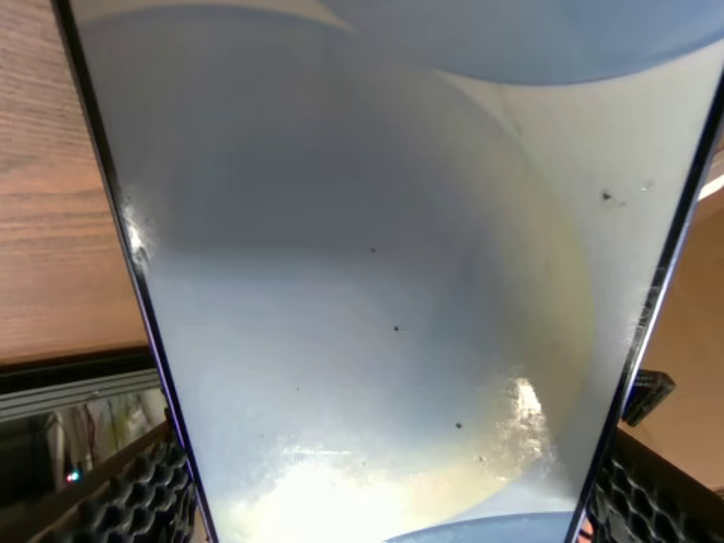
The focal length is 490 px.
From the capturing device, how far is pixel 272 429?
8.0cm

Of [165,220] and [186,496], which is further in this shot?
[186,496]

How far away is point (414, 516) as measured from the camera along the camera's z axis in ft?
0.29

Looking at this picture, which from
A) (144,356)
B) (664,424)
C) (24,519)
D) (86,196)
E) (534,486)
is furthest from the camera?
(664,424)

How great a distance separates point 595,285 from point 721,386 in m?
0.96

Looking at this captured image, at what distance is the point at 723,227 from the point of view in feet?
2.54

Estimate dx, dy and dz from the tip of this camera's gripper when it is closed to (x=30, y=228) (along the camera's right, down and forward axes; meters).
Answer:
(-0.143, -0.052, 0.118)

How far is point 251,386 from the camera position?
3.01 inches

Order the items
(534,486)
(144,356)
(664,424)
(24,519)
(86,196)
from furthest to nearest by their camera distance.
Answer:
(664,424), (144,356), (86,196), (534,486), (24,519)

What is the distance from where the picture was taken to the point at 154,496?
7.8 cm

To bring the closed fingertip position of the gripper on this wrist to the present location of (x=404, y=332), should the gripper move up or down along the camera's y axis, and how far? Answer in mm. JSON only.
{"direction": "up", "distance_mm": 25}

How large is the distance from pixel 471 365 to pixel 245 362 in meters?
0.03

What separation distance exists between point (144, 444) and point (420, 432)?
45 mm

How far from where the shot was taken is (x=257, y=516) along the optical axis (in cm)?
9.0

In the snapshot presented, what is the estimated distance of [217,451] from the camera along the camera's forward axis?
82mm

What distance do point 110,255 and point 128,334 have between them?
0.389 feet

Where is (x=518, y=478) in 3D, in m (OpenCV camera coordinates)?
(0.027, 0.036, 0.082)

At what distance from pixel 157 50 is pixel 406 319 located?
0.04m

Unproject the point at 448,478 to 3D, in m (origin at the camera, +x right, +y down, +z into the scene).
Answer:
(0.015, 0.036, 0.083)

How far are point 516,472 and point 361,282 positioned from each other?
0.04 meters

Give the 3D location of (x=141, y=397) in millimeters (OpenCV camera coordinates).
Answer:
(-177, 101, 407)

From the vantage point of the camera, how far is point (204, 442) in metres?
0.08

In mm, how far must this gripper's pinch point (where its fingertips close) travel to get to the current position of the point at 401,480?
10

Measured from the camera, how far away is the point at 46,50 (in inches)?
5.64

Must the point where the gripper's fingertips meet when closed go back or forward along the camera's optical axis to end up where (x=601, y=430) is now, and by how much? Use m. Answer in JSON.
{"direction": "back", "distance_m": 0.019}

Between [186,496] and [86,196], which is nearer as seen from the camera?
[186,496]

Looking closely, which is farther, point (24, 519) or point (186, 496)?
point (186, 496)
